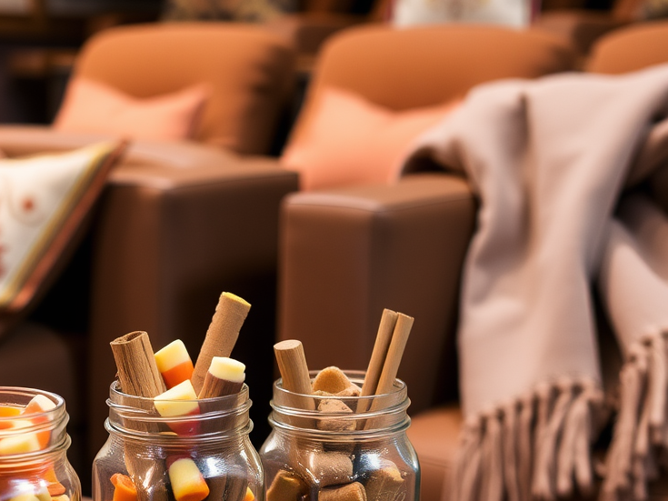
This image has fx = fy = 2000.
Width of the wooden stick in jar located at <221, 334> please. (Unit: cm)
1.3 centimetres.
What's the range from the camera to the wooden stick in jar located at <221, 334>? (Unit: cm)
87.6 centimetres.
